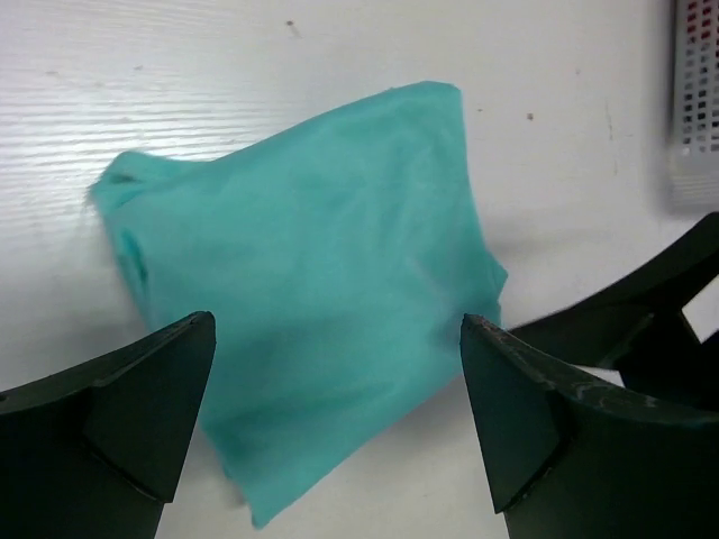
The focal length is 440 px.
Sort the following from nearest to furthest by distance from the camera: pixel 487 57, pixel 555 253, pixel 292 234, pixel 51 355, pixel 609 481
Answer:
pixel 609 481, pixel 51 355, pixel 292 234, pixel 487 57, pixel 555 253

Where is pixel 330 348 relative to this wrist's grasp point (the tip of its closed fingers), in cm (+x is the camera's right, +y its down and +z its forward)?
(-0.7, 2.9, 12.2)

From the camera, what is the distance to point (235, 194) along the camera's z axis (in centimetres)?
23.8

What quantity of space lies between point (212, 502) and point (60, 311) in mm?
137

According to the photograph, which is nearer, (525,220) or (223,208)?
(223,208)

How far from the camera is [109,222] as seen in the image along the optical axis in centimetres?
21.4

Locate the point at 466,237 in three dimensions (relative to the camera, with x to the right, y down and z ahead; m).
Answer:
(0.085, -0.027, 0.325)

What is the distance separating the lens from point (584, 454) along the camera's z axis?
0.069 meters

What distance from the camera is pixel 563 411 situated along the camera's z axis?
76mm

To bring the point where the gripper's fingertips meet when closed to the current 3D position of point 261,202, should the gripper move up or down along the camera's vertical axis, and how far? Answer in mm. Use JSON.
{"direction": "up", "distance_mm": 56}

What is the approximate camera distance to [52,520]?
0.075m

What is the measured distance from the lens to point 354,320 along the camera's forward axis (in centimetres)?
27.9

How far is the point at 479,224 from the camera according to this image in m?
0.331

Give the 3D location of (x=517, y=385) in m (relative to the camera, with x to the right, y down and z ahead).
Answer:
(0.037, 0.025, 0.098)

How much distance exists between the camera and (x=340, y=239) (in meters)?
0.271

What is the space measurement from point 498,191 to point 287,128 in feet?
0.578

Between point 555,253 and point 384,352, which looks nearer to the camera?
point 384,352

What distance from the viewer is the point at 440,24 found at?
30.1 cm

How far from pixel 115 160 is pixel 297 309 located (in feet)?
0.402

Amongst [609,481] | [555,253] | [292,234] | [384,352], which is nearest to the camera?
[609,481]

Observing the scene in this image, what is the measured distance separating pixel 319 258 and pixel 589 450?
0.207 meters

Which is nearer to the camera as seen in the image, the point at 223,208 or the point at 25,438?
the point at 25,438

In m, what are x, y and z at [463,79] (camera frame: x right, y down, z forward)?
(0.081, -0.140, 0.315)

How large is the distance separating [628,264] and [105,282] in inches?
18.17

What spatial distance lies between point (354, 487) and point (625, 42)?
452 millimetres

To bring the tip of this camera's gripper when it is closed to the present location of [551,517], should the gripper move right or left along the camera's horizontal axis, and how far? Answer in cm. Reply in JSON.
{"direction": "right", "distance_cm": 4.3}

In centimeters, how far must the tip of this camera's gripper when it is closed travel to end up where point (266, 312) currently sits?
11.1
